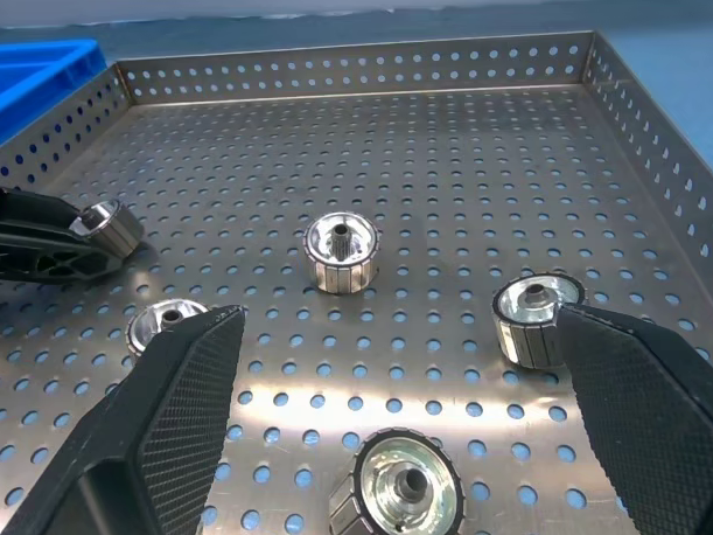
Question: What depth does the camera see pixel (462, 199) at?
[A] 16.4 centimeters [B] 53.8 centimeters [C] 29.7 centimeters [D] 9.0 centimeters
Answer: C

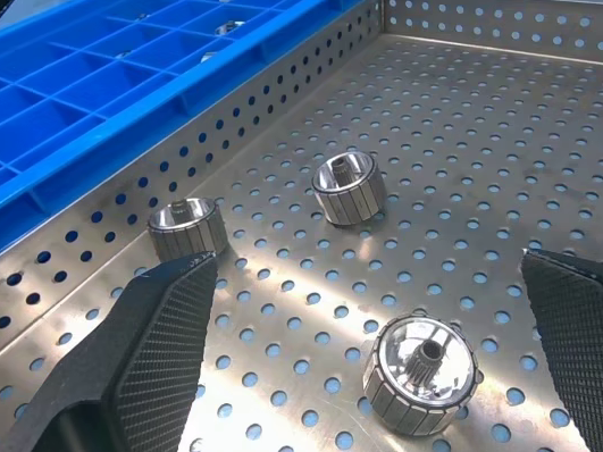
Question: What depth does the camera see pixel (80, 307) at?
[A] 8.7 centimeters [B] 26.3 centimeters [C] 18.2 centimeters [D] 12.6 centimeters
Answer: B

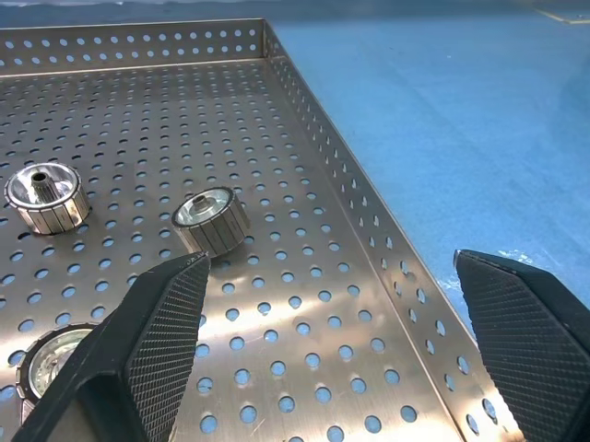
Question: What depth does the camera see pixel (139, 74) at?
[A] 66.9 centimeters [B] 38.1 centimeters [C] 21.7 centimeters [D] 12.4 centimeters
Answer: B

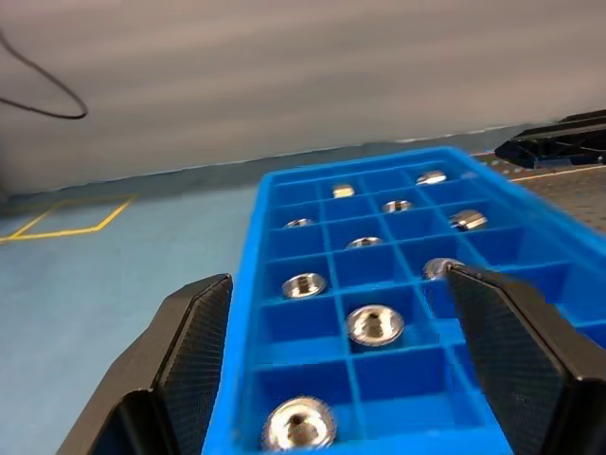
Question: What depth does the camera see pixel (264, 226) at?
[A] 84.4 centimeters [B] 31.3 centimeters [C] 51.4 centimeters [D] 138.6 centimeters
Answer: B

